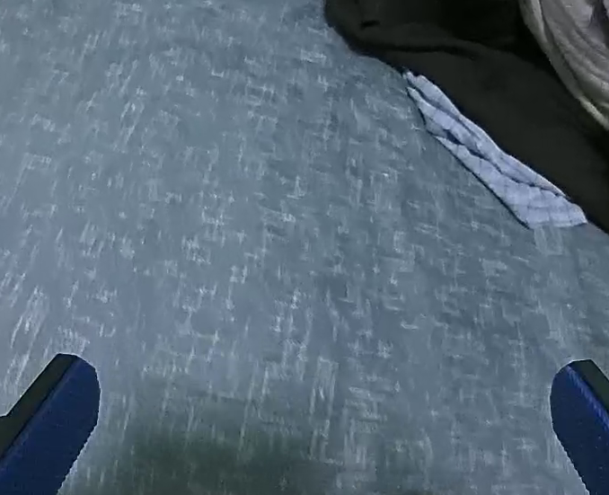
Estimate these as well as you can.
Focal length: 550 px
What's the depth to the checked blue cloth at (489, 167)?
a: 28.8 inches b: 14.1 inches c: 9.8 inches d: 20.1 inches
b
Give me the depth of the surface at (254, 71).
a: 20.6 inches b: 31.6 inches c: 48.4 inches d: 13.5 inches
d
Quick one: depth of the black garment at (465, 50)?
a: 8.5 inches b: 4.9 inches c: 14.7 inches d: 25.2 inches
c
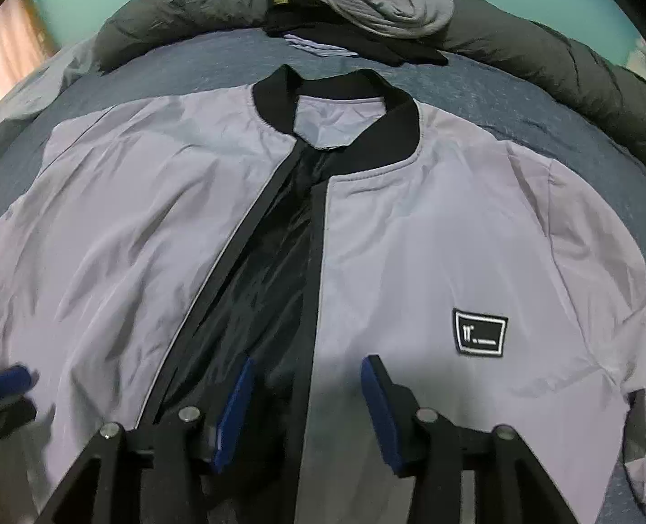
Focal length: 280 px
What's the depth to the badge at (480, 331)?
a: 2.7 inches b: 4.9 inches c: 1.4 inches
b
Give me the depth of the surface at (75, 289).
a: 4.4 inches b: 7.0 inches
a
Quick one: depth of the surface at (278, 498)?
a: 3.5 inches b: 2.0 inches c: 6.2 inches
a
